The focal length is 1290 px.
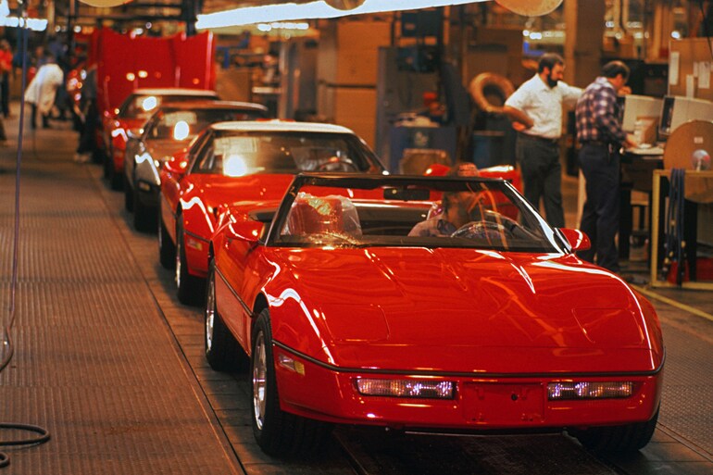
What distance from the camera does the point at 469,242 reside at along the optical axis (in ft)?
22.3

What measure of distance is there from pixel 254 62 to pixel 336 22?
21.3 m

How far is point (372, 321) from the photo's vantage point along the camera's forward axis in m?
5.56

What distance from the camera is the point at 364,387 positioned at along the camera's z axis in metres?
5.31

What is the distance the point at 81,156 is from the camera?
24375mm

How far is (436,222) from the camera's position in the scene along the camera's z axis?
7180 millimetres

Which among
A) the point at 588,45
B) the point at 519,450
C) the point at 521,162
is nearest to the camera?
the point at 519,450

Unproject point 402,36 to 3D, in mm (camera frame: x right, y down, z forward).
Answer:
(745, -3266, 20969)

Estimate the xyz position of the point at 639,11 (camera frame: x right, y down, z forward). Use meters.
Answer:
(10.14, -8.10, 46.25)

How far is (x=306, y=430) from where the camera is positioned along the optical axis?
19.2ft

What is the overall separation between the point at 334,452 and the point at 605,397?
1.42m

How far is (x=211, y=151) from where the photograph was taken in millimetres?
11203

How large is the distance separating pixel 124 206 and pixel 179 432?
11.0 meters

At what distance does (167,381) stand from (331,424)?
2.05 m

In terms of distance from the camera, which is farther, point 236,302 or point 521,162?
point 521,162

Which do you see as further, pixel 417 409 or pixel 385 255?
pixel 385 255

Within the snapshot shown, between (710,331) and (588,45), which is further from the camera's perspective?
(588,45)

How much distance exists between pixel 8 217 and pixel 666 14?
76.1ft

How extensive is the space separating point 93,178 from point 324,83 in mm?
7264

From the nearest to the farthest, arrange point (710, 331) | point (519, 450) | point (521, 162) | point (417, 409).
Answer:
point (417, 409) < point (519, 450) < point (710, 331) < point (521, 162)

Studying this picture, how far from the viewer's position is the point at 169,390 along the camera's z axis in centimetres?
740

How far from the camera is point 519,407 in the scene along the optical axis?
5.29 m

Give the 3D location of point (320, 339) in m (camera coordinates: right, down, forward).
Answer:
(-0.15, 0.43, 5.43)
